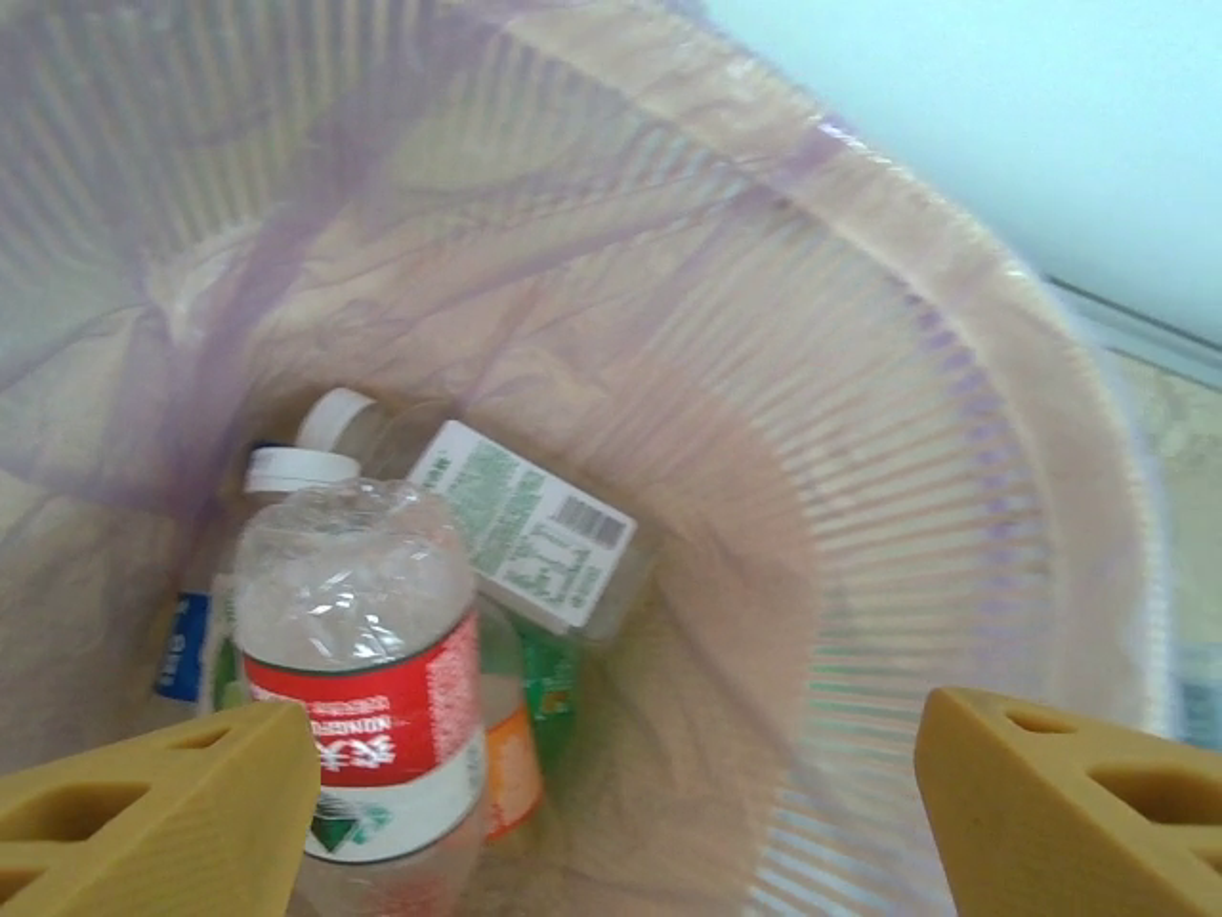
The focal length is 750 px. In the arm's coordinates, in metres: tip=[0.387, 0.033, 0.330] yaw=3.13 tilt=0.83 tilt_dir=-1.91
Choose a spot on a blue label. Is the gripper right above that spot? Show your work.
Blue label: at (180, 663)
Spot straight below the gripper: (464, 711)
Offset right in the picture ≈ -0.094 m
Offset up in the picture ≈ 0.016 m
Picture right, in the arm's axes = (cos(yaw), sin(yaw)) = (cos(3.13), sin(3.13)) = (-1.000, 0.012)
Picture up, in the arm's axes = (-sin(yaw), cos(yaw)) = (-0.012, -1.000)
Move = offset right × picture right + offset up × picture up = -0.094 × (-1.000, 0.012) + 0.016 × (-0.012, -1.000) = (0.094, -0.017) m
Target = tip + move = (0.387, 0.033) + (0.094, -0.017) = (0.481, 0.016) m
Length of the move = √(0.094² + (-0.017)²) = 0.096 m
Lined up (within 0.02 m)? 0.096 ≥ 0.02, so no
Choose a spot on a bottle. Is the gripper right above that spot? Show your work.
Bottle: at (562, 558)
Spot straight below the gripper: (464, 711)
Offset right in the picture ≈ 0.050 m
Offset up in the picture ≈ 0.059 m
Picture right, in the arm's axes = (cos(yaw), sin(yaw)) = (cos(3.13), sin(3.13)) = (-1.000, 0.012)
Picture up, in the arm's axes = (-sin(yaw), cos(yaw)) = (-0.012, -1.000)
Move = offset right × picture right + offset up × picture up = 0.050 × (-1.000, 0.012) + 0.059 × (-0.012, -1.000) = (-0.051, -0.058) m
Target = tip + move = (0.387, 0.033) + (-0.051, -0.058) = (0.336, -0.025) m
Length of the move = √((-0.051)² + (-0.058)²) = 0.077 m
Lined up (within 0.02 m)? 0.077 ≥ 0.02, so no
